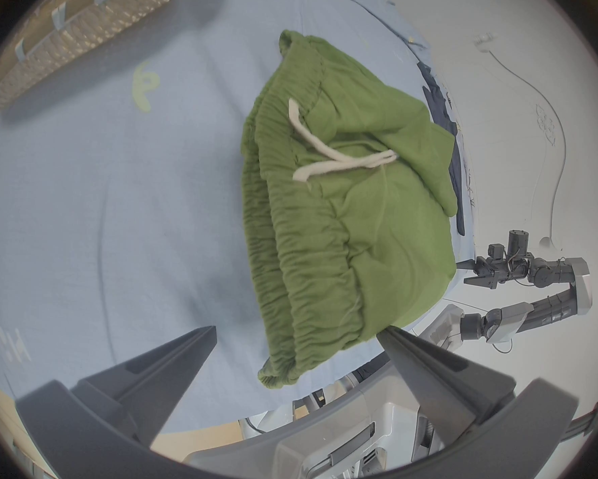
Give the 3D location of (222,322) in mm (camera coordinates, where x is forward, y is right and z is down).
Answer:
(104, -52, 56)

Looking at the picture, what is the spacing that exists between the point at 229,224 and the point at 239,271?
32 millimetres

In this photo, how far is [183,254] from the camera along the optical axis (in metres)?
0.09

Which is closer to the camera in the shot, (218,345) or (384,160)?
(218,345)

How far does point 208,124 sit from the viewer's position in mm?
100

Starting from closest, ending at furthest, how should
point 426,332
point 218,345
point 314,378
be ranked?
point 218,345, point 314,378, point 426,332

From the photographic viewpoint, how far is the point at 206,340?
3.03 inches

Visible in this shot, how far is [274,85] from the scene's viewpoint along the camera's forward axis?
0.295 feet

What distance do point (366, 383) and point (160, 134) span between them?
1.212 ft

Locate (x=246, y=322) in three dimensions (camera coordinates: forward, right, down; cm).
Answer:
(11.3, -3.7, 5.9)

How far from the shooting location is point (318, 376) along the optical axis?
0.14m

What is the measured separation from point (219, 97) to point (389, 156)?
0.570ft

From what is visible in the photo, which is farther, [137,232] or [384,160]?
[384,160]

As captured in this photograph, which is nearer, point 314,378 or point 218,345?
point 218,345

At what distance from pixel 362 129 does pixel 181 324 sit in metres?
0.20

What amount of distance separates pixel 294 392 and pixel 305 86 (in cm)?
24.9

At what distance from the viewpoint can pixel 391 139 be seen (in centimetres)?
16.8

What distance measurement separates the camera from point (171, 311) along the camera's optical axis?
0.288 feet

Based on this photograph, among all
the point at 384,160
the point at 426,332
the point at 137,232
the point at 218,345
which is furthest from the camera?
the point at 426,332

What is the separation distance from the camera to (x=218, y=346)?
101 millimetres

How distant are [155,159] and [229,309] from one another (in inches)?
4.28

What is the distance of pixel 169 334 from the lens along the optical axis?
0.281 feet

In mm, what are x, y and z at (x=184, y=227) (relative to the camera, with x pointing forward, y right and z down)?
(95, -70, -8)
